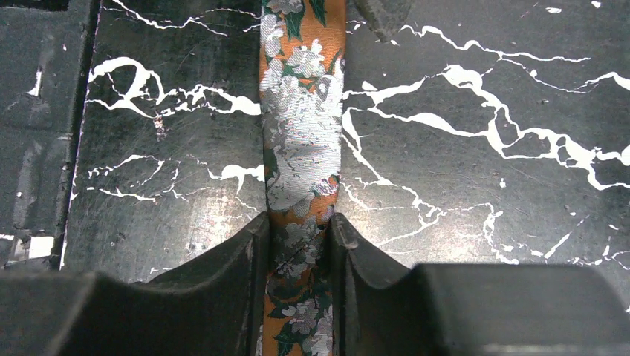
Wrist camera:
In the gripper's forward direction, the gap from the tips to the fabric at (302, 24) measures 0.04 metres.
